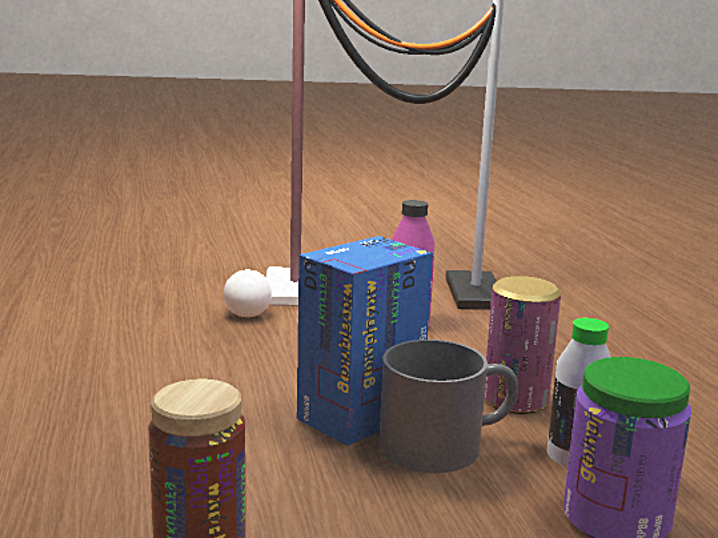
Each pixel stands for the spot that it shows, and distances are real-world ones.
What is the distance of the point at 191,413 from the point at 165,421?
16 mm

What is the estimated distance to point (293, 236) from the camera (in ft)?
3.676

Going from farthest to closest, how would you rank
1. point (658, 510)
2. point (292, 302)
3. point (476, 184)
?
point (476, 184) > point (292, 302) > point (658, 510)

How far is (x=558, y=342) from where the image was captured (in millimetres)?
1007

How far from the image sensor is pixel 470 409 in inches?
28.38

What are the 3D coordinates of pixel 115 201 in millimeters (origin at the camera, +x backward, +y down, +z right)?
(-1565, -118, -425)

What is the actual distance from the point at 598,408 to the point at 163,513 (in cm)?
30.6

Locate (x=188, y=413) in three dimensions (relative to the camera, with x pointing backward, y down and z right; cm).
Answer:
(-55.1, 9.0, -10.5)

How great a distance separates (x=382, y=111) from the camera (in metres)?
2.860

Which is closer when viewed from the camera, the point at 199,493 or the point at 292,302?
the point at 199,493

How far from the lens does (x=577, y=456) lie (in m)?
0.637

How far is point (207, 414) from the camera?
550 mm

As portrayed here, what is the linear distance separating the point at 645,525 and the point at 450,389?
0.182 meters

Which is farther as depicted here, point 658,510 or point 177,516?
point 658,510

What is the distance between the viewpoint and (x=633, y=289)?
3.944ft

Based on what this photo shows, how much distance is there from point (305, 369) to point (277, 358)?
0.521 feet

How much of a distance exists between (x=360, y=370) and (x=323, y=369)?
3.7 centimetres

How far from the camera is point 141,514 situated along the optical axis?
0.666 metres

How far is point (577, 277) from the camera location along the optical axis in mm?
1246

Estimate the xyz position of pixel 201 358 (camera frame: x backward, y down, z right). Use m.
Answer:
(-0.938, 0.095, -0.165)

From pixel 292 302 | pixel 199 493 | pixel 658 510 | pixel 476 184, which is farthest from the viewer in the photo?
pixel 476 184

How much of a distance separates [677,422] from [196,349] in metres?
0.539
